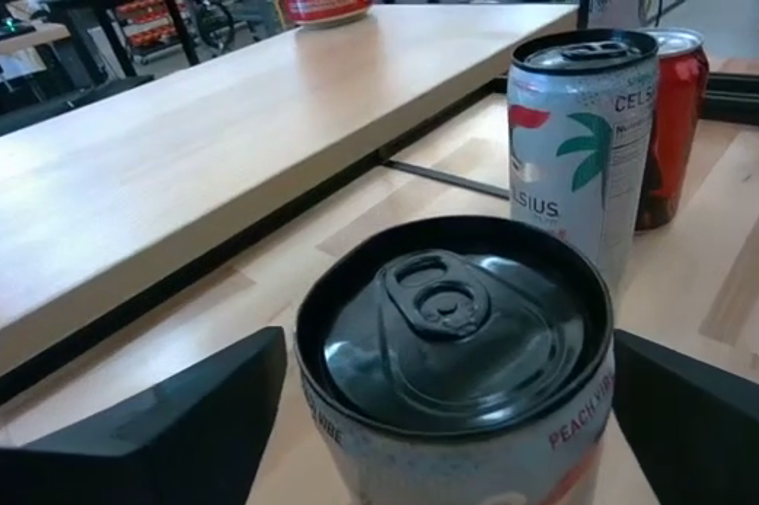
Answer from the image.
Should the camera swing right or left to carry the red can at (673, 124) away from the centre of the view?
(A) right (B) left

(B)

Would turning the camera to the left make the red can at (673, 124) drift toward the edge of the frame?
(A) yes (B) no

(A)

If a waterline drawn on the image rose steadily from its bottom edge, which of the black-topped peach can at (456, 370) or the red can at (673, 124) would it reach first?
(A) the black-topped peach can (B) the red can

(A)

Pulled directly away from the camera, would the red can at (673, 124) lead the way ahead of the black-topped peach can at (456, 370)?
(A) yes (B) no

(A)

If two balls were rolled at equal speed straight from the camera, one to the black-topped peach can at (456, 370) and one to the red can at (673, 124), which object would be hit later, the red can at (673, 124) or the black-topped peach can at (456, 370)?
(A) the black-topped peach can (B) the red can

(B)

